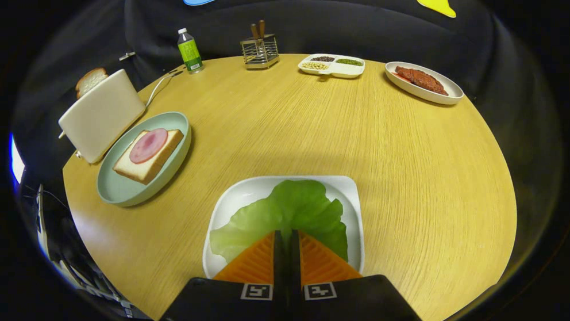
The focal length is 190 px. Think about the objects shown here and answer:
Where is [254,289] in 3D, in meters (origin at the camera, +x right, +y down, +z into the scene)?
(-0.014, 0.065, 0.064)

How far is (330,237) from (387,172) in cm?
11.4

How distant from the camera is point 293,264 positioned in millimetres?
93

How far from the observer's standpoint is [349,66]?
0.378 metres

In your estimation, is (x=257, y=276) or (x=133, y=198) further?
(x=133, y=198)

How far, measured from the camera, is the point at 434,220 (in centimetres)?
14.2

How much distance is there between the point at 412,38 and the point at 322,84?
43.1cm

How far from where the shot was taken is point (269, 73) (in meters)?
0.435

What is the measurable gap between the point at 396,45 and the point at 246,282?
28.22 inches

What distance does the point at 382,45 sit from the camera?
0.441 meters

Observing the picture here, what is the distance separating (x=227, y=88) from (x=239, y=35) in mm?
404

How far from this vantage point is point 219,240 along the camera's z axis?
0.145 metres

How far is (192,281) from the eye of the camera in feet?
0.206

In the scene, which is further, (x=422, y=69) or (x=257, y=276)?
(x=422, y=69)

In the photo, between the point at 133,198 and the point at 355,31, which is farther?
the point at 355,31

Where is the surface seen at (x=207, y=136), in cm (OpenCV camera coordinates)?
(-12.5, -4.4, 28.3)

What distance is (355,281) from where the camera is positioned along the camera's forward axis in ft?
0.216

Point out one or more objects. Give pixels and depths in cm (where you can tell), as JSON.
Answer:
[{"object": "green lettuce leaf", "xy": [289, 209], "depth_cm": 15.6}, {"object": "pale green plate", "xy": [117, 188]}, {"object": "cream toaster", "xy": [100, 114]}, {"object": "green bottle", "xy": [189, 51], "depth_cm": 48.6}, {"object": "white square tray", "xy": [238, 197], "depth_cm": 19.1}]
